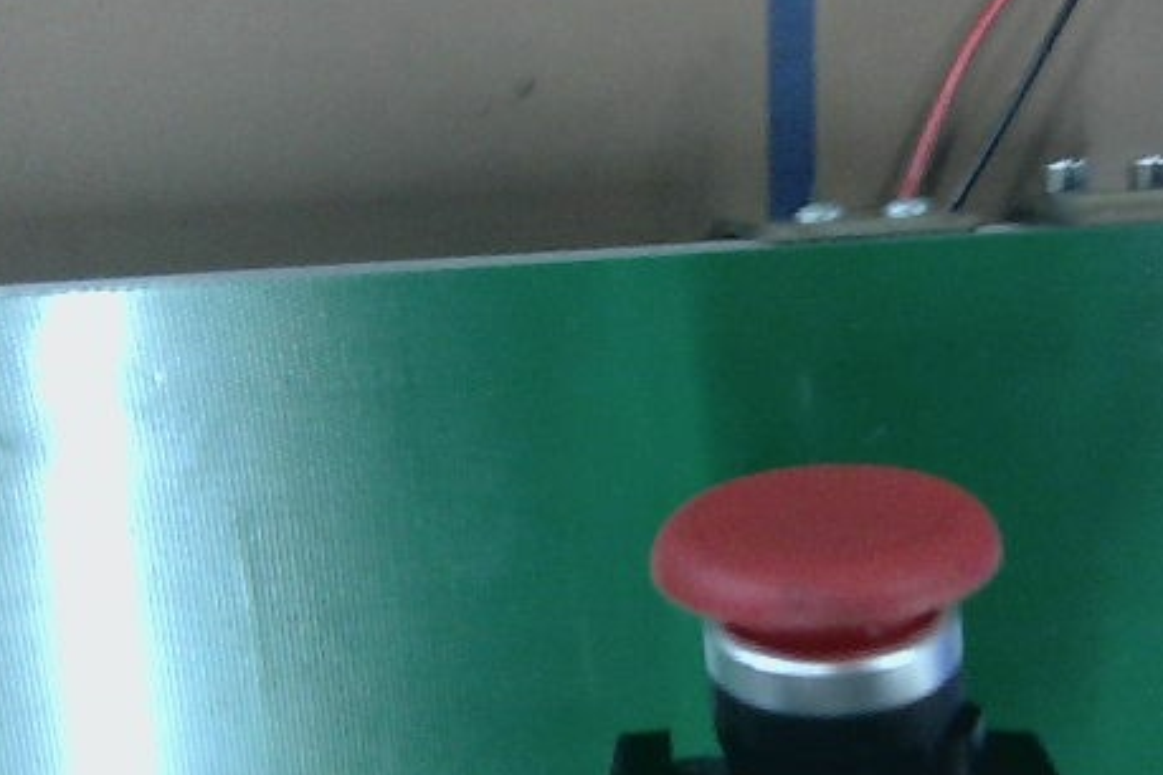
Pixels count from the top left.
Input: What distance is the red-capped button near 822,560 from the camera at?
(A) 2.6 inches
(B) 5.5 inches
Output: B
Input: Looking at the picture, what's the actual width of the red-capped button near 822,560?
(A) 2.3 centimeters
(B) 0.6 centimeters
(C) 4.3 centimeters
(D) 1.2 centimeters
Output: C
